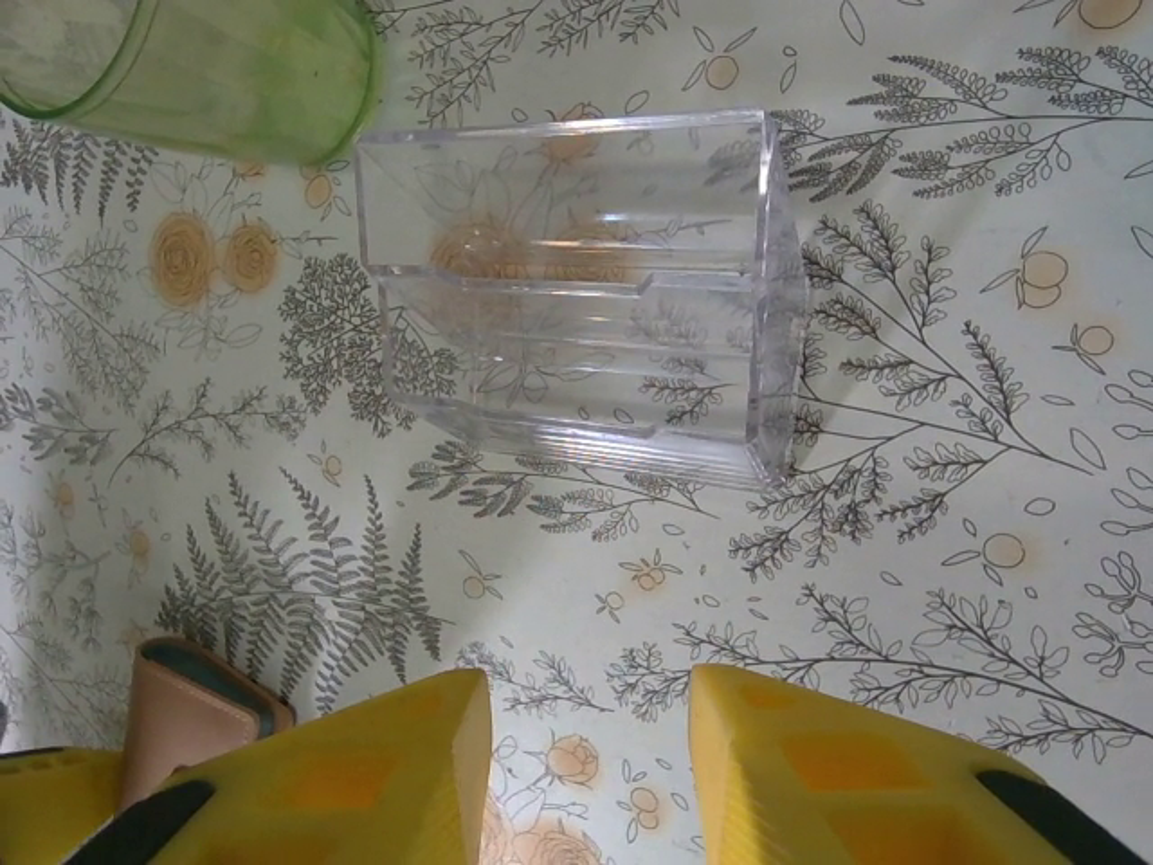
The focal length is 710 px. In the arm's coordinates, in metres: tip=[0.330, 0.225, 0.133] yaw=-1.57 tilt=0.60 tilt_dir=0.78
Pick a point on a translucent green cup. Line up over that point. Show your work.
Translucent green cup: at (200, 72)
Going straight down, the gripper lands at: (767, 544)
Error right in the picture: about -0.130 m
Error up in the picture: about 0.130 m
Picture right, in the arm's axes = (cos(yaw), sin(yaw)) = (cos(-1.57), sin(-1.57)) = (0.001, -1.000)
Picture up, in the arm's axes = (-sin(yaw), cos(yaw)) = (1.000, 0.001)
Move = error right * picture right + error up * picture up = -0.130 * (0.001, -1.000) + 0.130 * (1.000, 0.001) = (0.130, 0.130) m
Goal = tip + move = (0.330, 0.225) + (0.130, 0.130) = (0.460, 0.355) m
Distance to move = sqrt(0.130^2 + 0.130^2) = 0.184 m
Lined up before the move (within 0.02 m)? 0.184 >= 0.02, so no
